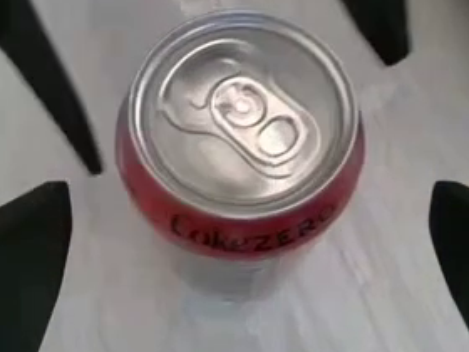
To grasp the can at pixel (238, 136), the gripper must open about 5.9 cm.
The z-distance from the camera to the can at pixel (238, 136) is 12.6 cm.
